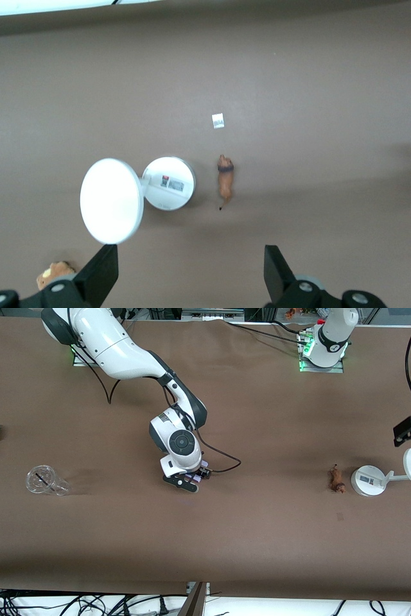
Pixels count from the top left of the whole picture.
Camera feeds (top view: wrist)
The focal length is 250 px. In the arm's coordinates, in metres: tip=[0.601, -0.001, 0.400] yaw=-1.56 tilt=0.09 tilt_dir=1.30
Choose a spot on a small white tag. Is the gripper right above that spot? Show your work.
Small white tag: pixel (218, 121)
Spot straight below the gripper: (218, 172)
Gap right in the picture ≈ 0.002 m
Gap up in the picture ≈ 0.117 m
Picture right, in the arm's axes = (cos(yaw), sin(yaw)) = (cos(-1.56), sin(-1.56)) = (0.011, -1.000)
Picture up, in the arm's axes = (-sin(yaw), cos(yaw)) = (1.000, 0.011)
Move = gap right * picture right + gap up * picture up = 0.002 * (0.011, -1.000) + 0.117 * (1.000, 0.011) = (0.117, -0.001) m
New position = tip + move = (0.601, -0.001) + (0.117, -0.001) = (0.718, -0.002) m
Length of the move = sqrt(0.117^2 + (-0.001)^2) = 0.117 m
Lined up (within 0.02 m)? 0.117 >= 0.02, so no
